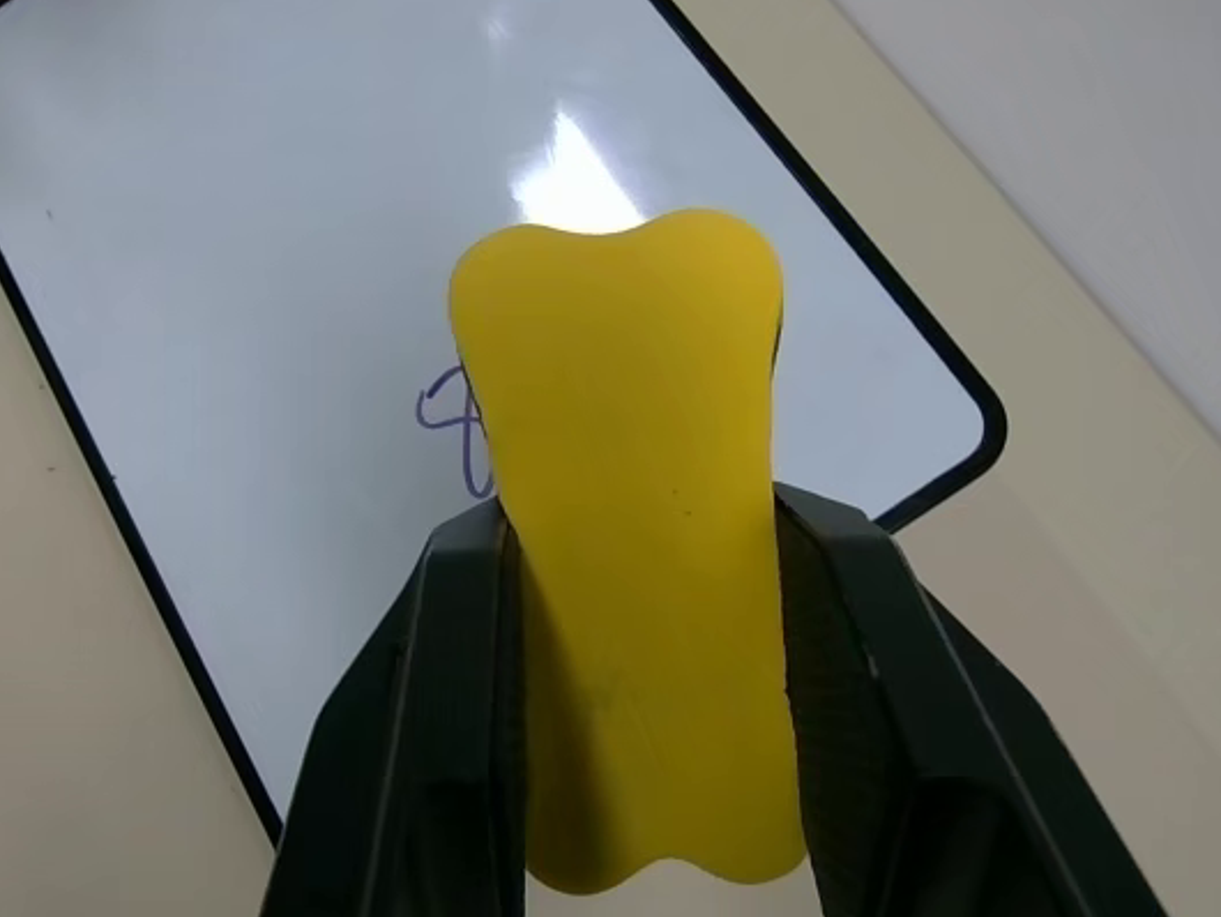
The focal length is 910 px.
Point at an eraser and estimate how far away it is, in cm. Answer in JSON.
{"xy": [632, 572], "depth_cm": 8.8}
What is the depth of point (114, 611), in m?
0.25
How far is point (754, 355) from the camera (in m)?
0.09
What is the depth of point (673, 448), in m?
0.09
